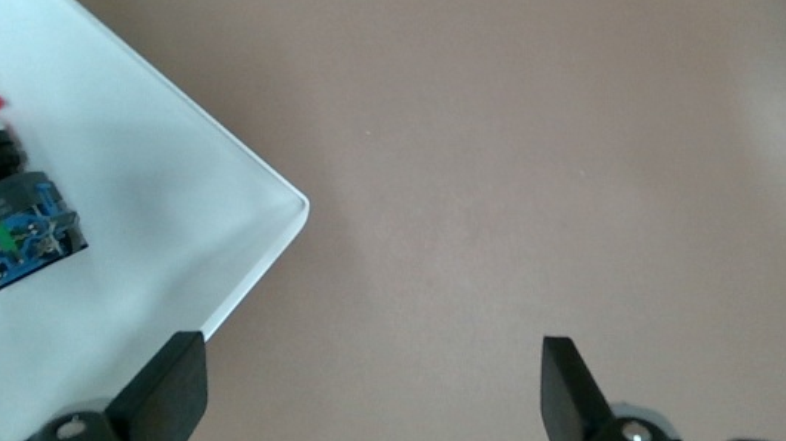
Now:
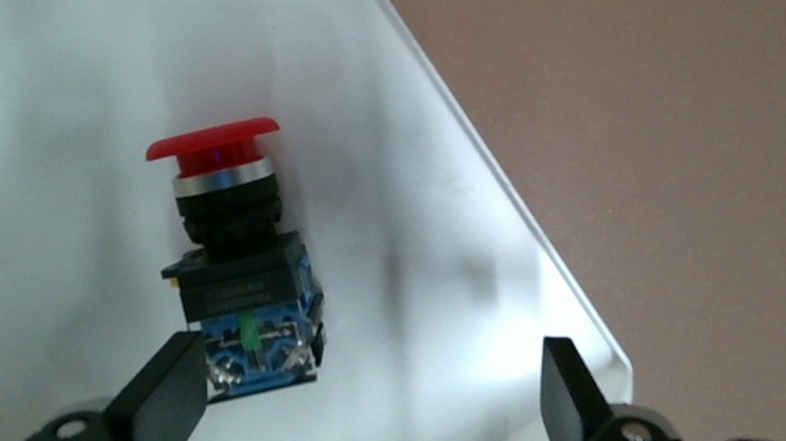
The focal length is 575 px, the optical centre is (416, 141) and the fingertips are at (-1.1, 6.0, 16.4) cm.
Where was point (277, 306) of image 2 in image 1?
[18, 214]
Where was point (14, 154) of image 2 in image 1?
out of view
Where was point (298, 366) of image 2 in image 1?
[47, 253]
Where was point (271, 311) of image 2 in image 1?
[16, 219]
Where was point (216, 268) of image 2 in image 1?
out of view
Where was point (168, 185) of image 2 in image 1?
out of view
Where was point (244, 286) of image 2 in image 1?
out of view
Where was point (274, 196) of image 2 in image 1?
[4, 143]
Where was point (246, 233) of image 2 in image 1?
out of view
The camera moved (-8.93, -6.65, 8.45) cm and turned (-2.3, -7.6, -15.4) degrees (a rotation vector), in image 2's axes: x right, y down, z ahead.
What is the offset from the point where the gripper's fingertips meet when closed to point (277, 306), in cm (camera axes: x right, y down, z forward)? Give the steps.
Same point in image 1: (18, 214)
Lens distortion: small
With the camera's turn undone = (18, 214) rotated by (2.3, 7.6, 15.4) degrees = (120, 96)
Parallax in y = 96 − 306 = -210 px
Pixels from centre = 96 − 141 = -45 px
Depth = (focal length × move down − pixels from centre × move ahead) ÷ parallax = (575 × (-6.65) − (-45) × 8.45) ÷ (-210) = (-3823.75 − (-380.25)) ÷ (-210) = -3443.5 ÷ (-210) = 16.4 cm
Right of the camera = (x − centre x) × depth ÷ focal length = (277 − 416) × 16.4 ÷ 575 = -4.0 cm
Down from the camera = (y − centre y) × depth ÷ focal length = (306 − 141) × 16.4 ÷ 575 = 4.7 cm
From the fingertips = (right, down, depth) − fingertips = (-4.0, 4.7, 16.4) − (-1.1, 6.0, 16.4) = (-2.9, -1.3, 0.0) cm
If I closed now, would that point be between the fingertips? maybe
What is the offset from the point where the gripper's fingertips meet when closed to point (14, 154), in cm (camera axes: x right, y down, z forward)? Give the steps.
Same point in image 1: out of view, so can't triangulate
Depth by eye ≈ 19.0 cm
Right of the camera ≈ -13.5 cm
Down from the camera ≈ 0.4 cm
From the fingertips = (right, down, depth) − fingertips = (-13.5, 0.4, 19.0) − (-1.1, 6.0, 16.4) = (-12.4, -5.6, 2.6) cm
If I closed now, would that point be between the fingertips? no
